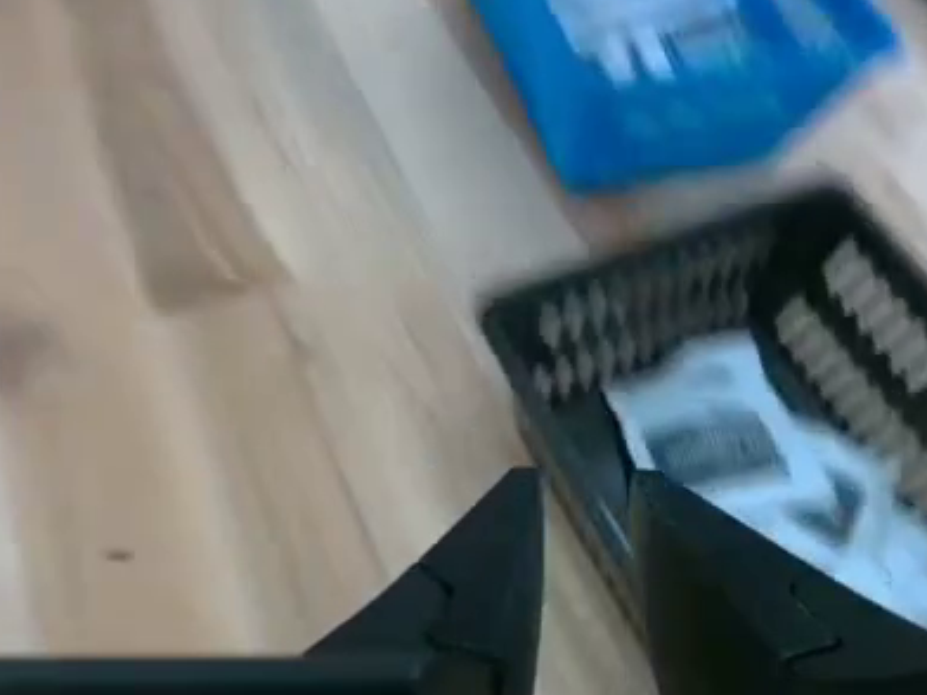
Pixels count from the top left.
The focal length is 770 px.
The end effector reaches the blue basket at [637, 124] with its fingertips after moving 2.7 cm to the right, 4.3 cm up and 14.5 cm forward.
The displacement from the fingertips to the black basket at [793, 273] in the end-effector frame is 7.0 cm to the right, 0.3 cm up and 12.1 cm forward.
